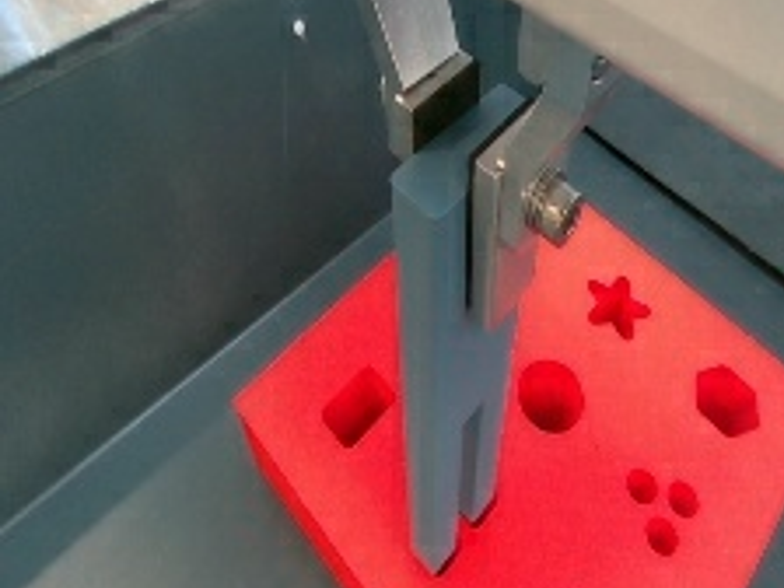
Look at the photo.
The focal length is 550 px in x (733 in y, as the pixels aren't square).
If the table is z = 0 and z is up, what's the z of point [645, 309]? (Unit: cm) Point [645, 309] is 4.7 cm above the table.
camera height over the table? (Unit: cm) The camera is 28.8 cm above the table.
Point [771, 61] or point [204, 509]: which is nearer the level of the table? The one that's lower is point [204, 509].
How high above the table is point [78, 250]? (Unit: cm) Relative to the table, the height of point [78, 250] is 8.2 cm.
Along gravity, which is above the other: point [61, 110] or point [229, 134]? Of point [61, 110] and point [229, 134], point [61, 110] is higher.
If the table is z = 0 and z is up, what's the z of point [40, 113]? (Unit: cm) Relative to the table, the height of point [40, 113] is 13.0 cm.
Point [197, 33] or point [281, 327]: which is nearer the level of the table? The one that's lower is point [281, 327].
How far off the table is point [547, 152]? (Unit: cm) Measured up from the table, point [547, 152] is at 22.1 cm.
